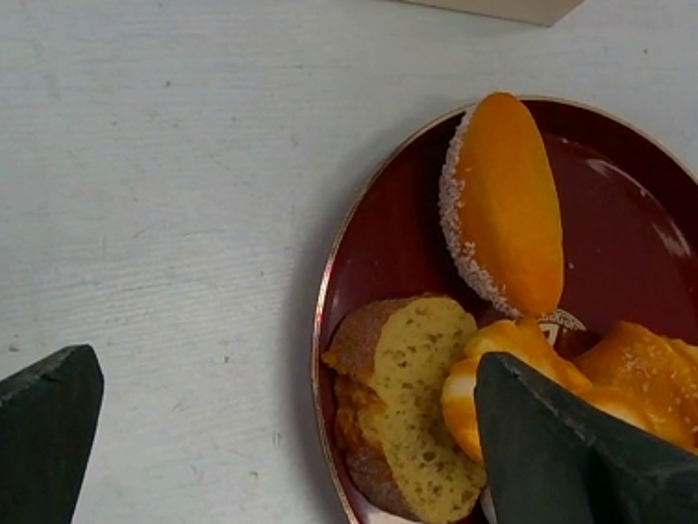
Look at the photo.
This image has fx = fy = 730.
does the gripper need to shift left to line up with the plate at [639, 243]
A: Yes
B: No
B

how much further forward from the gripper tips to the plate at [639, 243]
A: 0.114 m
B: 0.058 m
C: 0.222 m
C

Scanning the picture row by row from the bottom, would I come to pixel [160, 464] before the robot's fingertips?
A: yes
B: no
A

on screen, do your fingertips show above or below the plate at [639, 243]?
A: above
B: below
B

